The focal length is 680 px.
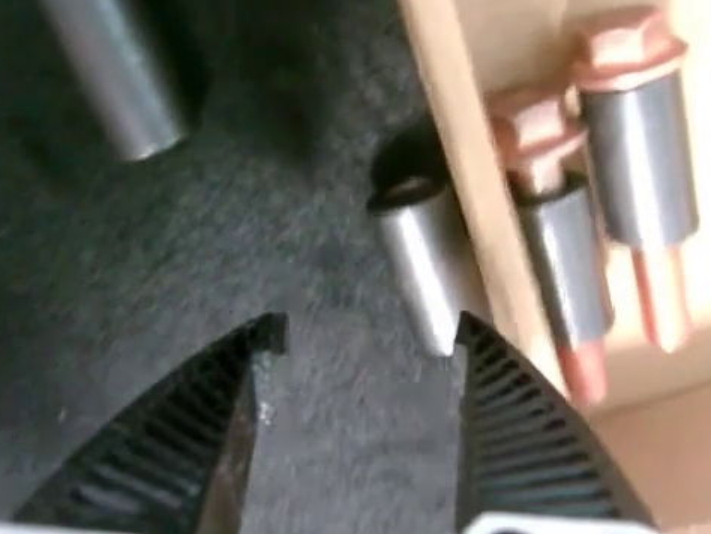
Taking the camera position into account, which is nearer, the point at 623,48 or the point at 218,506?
the point at 218,506

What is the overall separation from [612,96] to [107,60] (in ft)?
0.346

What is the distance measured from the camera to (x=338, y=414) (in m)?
0.186

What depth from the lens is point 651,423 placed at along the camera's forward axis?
196 millimetres

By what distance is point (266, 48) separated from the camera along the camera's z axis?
5.68 inches

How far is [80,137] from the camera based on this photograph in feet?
0.484

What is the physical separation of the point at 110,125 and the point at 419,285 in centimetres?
7.8

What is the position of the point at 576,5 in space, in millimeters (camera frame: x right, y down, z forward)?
(48, -57, 149)

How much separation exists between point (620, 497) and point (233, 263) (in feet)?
0.329

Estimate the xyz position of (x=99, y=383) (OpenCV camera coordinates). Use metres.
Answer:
(-0.066, 0.030, 0.174)

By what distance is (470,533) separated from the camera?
0.084 metres

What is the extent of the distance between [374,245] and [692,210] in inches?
2.89

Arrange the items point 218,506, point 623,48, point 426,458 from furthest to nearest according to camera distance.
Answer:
point 426,458 → point 623,48 → point 218,506

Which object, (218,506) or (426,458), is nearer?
(218,506)

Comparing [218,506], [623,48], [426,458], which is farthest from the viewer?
[426,458]

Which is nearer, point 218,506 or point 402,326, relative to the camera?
point 218,506

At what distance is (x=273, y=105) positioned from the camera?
0.490 ft

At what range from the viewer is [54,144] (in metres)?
0.147

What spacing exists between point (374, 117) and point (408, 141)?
0.010m

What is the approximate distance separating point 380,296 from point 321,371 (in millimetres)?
26

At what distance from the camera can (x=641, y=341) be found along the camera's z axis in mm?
191

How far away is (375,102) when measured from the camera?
5.99 inches

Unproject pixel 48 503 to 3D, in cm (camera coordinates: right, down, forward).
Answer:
(-3.8, 2.9, 8.4)
